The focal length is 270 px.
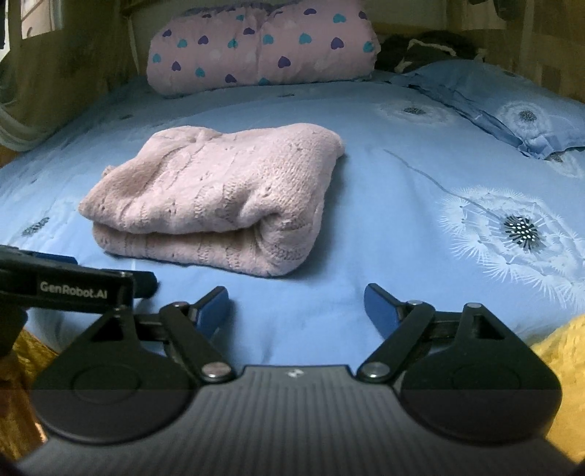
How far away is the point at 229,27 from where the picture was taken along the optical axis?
76.1 centimetres

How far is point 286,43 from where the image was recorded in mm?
746

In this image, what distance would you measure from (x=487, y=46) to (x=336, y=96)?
0.872 m

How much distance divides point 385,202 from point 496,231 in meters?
0.108

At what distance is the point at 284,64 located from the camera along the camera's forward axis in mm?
788

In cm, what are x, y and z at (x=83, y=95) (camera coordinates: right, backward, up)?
(-115.4, -99.8, 72.1)

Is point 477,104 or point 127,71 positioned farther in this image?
point 127,71

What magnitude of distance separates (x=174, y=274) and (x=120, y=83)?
1.771 metres

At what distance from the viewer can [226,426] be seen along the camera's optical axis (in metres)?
0.040

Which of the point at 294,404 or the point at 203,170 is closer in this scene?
the point at 294,404

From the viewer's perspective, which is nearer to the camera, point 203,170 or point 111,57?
point 203,170

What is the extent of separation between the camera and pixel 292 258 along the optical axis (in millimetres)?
163

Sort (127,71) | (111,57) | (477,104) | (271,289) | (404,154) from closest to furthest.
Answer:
1. (271,289)
2. (404,154)
3. (477,104)
4. (111,57)
5. (127,71)

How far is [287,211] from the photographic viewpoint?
14.4cm

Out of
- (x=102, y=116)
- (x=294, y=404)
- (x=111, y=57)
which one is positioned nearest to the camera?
(x=294, y=404)

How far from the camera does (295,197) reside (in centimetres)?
14.6

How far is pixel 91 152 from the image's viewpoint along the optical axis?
0.530 meters

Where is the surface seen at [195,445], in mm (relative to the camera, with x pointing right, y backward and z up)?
(-18, -34, -38)

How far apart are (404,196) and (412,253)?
80 mm

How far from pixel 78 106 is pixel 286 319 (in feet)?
5.199

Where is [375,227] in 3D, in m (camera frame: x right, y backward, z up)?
(0.062, -0.212, 0.001)

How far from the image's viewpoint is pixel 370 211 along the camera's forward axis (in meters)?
0.229

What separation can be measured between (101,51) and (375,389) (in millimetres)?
1832
